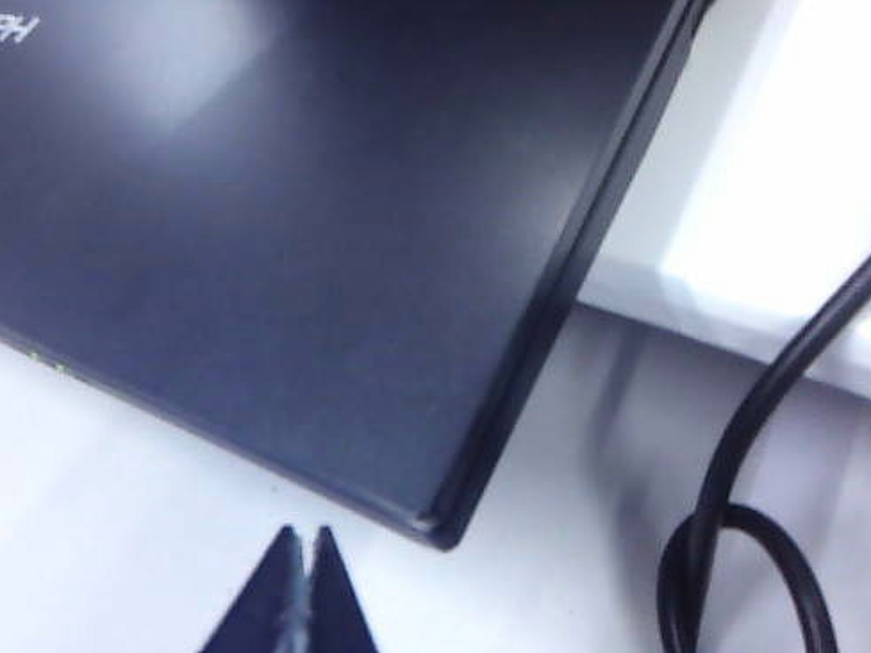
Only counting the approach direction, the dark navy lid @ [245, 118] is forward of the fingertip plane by 9.2 centimeters.
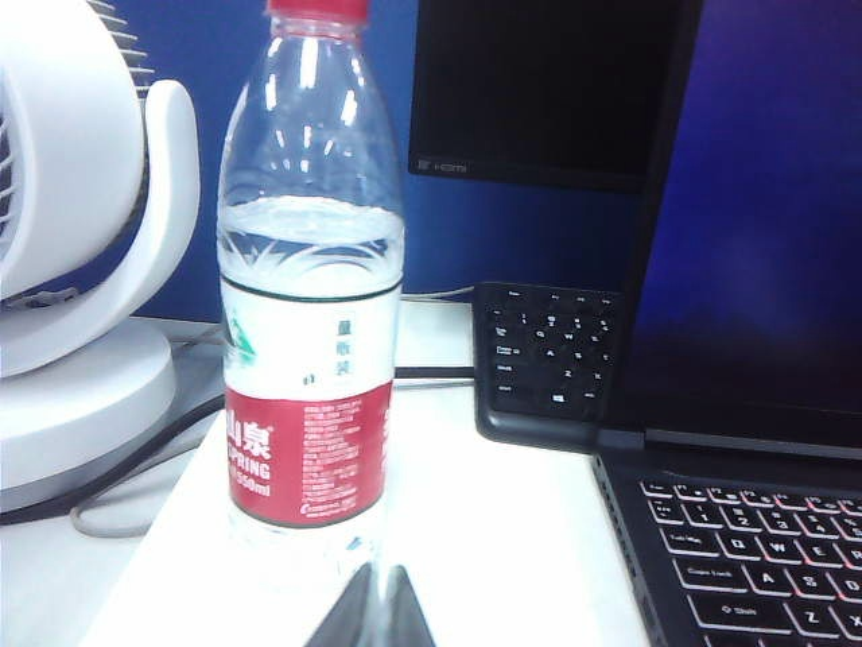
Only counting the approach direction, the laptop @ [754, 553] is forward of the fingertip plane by 12.2 centimeters.
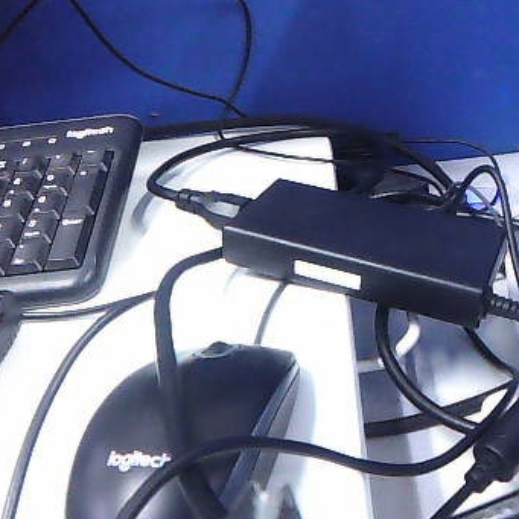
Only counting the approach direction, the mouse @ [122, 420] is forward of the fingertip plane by 9.0 centimeters.
